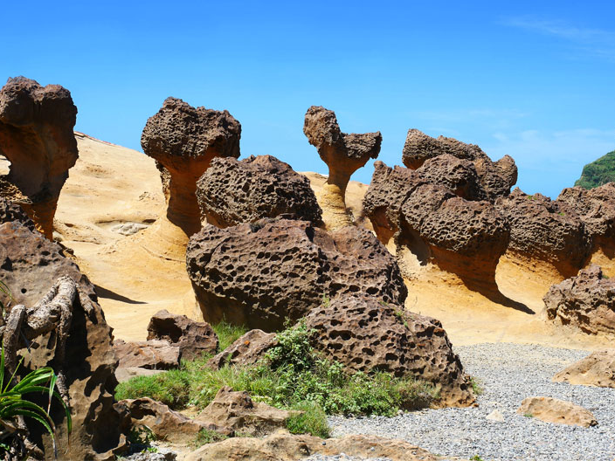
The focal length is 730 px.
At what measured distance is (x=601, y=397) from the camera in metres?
6.18

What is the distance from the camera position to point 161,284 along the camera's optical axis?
13096 mm

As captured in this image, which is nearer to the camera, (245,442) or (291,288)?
(245,442)

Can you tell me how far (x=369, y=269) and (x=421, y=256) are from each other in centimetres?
537

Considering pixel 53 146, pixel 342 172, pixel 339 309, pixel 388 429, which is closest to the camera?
pixel 388 429

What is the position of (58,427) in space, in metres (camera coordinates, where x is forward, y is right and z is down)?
(3.73, -1.27, 1.01)

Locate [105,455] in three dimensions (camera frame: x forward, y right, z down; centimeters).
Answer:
(383, -106, 118)

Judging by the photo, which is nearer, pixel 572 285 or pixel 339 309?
pixel 339 309

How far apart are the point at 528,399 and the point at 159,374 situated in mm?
2871

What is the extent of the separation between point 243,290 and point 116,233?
12404 mm

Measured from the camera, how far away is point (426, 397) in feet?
18.6

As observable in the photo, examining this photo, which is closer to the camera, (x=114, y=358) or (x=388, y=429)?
(x=114, y=358)

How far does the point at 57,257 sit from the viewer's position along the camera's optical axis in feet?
15.6

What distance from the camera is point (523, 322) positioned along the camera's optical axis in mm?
10857

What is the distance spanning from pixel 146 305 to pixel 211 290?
3.66 meters

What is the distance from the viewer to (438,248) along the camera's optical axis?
12.1 m

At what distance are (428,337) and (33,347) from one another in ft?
10.8

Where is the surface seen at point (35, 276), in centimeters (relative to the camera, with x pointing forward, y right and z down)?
(460, -171, 29)

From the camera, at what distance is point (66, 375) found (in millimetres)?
3902

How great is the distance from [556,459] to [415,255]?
8.39 meters

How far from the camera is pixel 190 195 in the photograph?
14.5m

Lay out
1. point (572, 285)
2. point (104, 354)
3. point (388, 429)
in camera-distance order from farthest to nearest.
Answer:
point (572, 285)
point (388, 429)
point (104, 354)

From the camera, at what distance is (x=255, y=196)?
1041 centimetres
